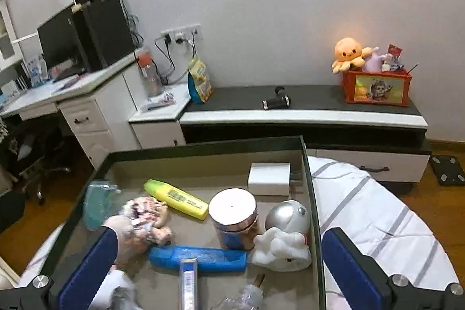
**Question:** If the camera were level and pointing due south, would the tray located at x=318, y=269 be toward the east or west?
**Answer:** west

**Question:** If my eyes are on the blue marker located at x=197, y=257 and I'm where the camera is, should I glance right or left to spot the white charger located at x=269, y=178?
**Answer:** right

